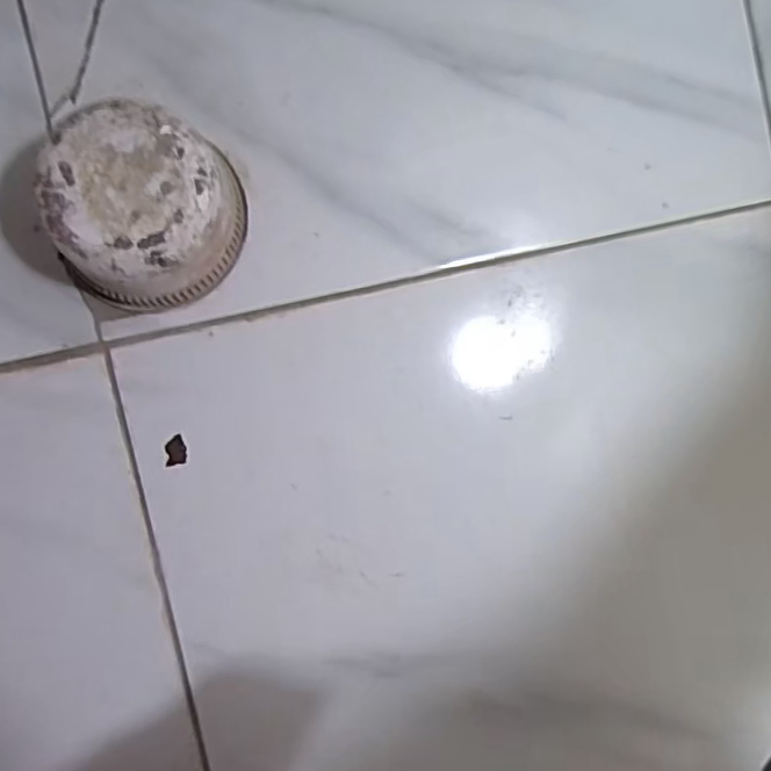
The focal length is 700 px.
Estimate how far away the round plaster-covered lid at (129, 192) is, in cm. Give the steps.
Edges: (138, 100), (138, 312)
Physical size ~ 9.8 cm
Size in pixels = 312 - 100 = 212 px
Depth = focal length * physical size / size in pixels = 700 * 9.8 / 212 = 32.4 cm
